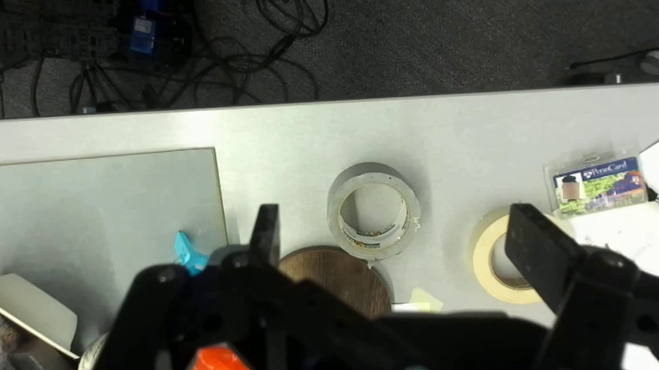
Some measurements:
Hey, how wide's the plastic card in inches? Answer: About 2.2 in
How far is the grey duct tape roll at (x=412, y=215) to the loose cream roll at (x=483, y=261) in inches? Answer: About 4.5 in
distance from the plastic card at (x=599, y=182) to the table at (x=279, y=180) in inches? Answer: About 14.6 in
